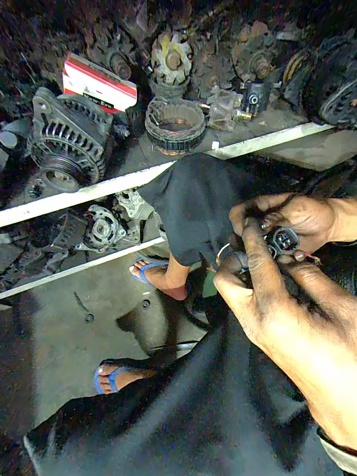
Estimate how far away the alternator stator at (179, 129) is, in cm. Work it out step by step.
Edges: (145, 126), (206, 126)
Real size ≈ 13.8 cm
Size in pixels = 206 - 145 = 61 px
Focal length ≈ 200 px
Distance from the camera = focal length · real size / size in pixels = 200 · 13.8 / 61 = 45.2 cm
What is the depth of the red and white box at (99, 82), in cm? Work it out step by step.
Edges: (63, 69), (137, 101)
Real size ≈ 15.7 cm
Size in pixels = √((137 - 63)² + (101 - 69)²) = 81 px
Distance from the camera = focal length · real size / size in pixels = 200 · 15.7 / 81 = 38.8 cm
